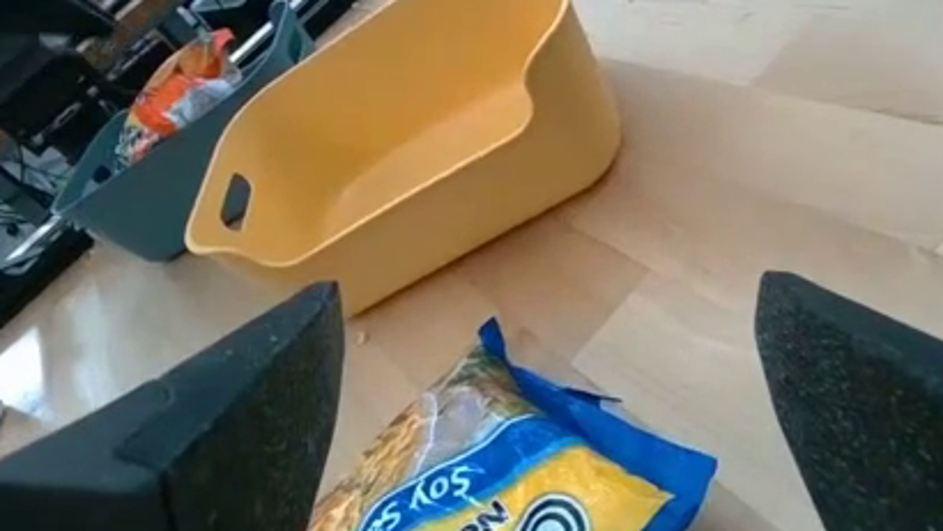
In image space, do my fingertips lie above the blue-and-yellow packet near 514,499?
Yes.
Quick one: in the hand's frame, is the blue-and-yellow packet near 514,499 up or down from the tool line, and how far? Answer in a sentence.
The up/down move of the end effector in its own frame that lines it up with the blue-and-yellow packet near 514,499 is 3.6 in down.
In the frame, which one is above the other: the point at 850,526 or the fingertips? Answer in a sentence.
In the frame, the fingertips are above the point at 850,526.
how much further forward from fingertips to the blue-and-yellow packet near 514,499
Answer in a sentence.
In the gripper's forward direction, the gap from the tips to the blue-and-yellow packet near 514,499 measures 2.4 in.
